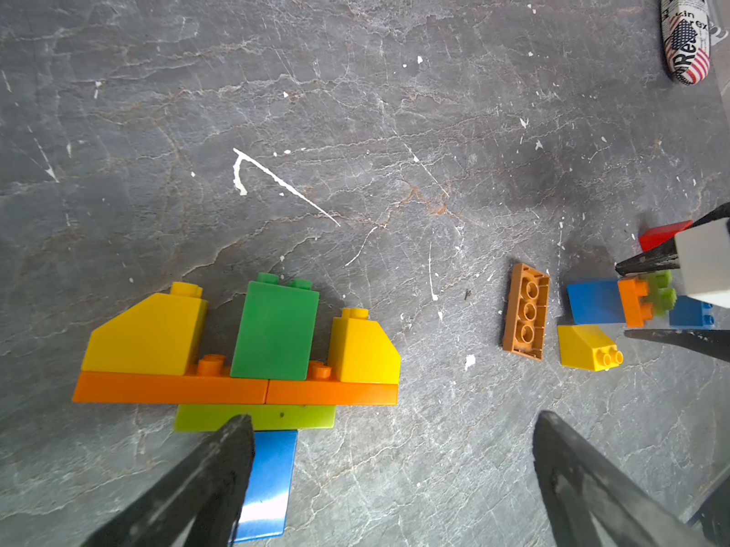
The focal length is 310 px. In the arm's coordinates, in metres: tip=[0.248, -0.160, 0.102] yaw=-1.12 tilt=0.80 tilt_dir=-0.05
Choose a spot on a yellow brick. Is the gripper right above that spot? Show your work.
Yellow brick: pixel (149, 340)
Spot straight below the gripper: (340, 400)
Error right in the picture ≈ -0.075 m
Error up in the picture ≈ 0.026 m
Picture right, in the arm's axes = (cos(yaw), sin(yaw)) = (cos(-1.12), sin(-1.12)) = (0.436, -0.900)
Picture up, in the arm's axes = (-sin(yaw), cos(yaw)) = (0.900, 0.436)
Move = error right × picture right + error up × picture up = -0.075 × (0.436, -0.900) + 0.026 × (0.900, 0.436) = (-0.009, 0.079) m
New position = tip + move = (0.248, -0.160) + (-0.009, 0.079) = (0.239, -0.081) m
Length of the move = √((-0.009)² + 0.079²) = 0.080 m
Lined up (within 0.02 m)? 0.080 ≥ 0.02, so no
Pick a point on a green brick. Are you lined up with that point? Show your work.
Green brick: pixel (277, 327)
Spot straight below the gripper: (340, 400)
Error right in the picture ≈ -0.029 m
Error up in the picture ≈ 0.031 m
Picture right, in the arm's axes = (cos(yaw), sin(yaw)) = (cos(-1.12), sin(-1.12)) = (0.436, -0.900)
Picture up, in the arm's axes = (-sin(yaw), cos(yaw)) = (0.900, 0.436)
Move = error right × picture right + error up × picture up = -0.029 × (0.436, -0.900) + 0.031 × (0.900, 0.436) = (0.015, 0.040) m
New position = tip + move = (0.248, -0.160) + (0.015, 0.040) = (0.263, -0.120) m
Length of the move = √(0.015² + 0.040²) = 0.043 m
Lined up (within 0.02 m)? 0.043 ≥ 0.02, so no
